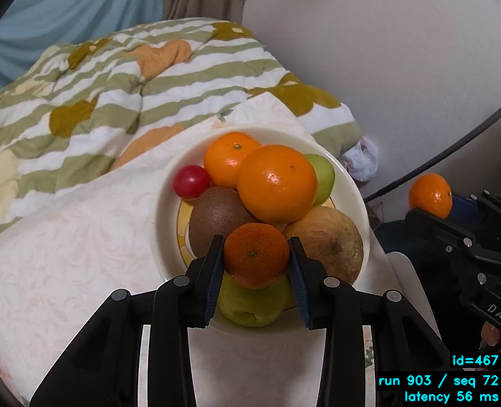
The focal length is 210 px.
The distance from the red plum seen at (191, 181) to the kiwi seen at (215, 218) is 3.9 centimetres.
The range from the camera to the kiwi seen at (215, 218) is 15.2 centimetres.
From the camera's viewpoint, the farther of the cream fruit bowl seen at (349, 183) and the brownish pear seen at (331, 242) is the cream fruit bowl.
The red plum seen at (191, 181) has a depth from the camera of 16.7 centimetres.
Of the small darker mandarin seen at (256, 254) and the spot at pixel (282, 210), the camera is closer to the small darker mandarin seen at (256, 254).
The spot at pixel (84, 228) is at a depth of 16.7 centimetres.
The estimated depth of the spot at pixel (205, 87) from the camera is 52.1 centimetres.
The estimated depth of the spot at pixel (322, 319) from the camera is 6.6 centimetres.
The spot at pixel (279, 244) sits 10.4 centimetres from the camera.
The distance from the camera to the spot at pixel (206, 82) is 53.3 centimetres.
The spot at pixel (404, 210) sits 62.9 centimetres from the camera.
